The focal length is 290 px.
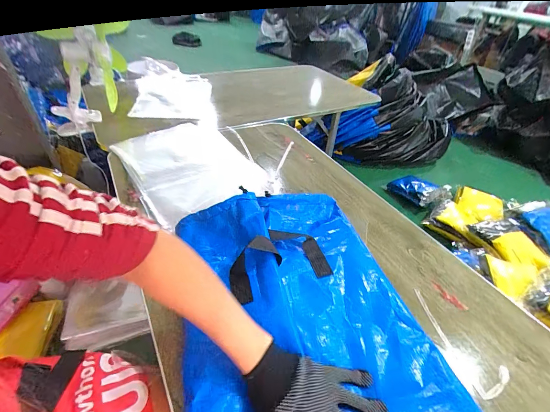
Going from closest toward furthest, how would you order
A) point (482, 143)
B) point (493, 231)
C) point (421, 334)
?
1. point (421, 334)
2. point (493, 231)
3. point (482, 143)

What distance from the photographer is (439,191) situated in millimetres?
1490

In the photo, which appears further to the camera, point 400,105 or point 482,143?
point 482,143

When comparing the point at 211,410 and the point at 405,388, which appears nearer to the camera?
the point at 211,410

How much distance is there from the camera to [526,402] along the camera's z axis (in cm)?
40.4

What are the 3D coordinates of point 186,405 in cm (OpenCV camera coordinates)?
(-10.7, 24.3, 34.8)

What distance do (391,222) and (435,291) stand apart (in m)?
0.181

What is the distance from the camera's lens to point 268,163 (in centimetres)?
83.4

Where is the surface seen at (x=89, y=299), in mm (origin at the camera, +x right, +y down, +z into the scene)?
(-621, 313, 958)

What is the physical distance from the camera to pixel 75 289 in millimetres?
910

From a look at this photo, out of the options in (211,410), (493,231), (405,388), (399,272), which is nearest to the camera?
(211,410)

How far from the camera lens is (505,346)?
0.463 metres

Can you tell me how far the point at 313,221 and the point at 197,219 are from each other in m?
0.237

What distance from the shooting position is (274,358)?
377mm

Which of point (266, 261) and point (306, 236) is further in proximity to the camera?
point (306, 236)

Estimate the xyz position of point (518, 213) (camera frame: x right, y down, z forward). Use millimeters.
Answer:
(1098, 33, 1294)

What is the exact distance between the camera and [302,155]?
875mm

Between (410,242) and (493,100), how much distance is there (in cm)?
220.6

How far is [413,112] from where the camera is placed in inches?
66.82

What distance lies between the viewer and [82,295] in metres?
0.936

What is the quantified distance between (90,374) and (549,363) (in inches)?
27.58

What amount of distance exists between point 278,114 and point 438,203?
0.910 metres

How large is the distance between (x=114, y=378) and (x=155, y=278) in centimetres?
18.7
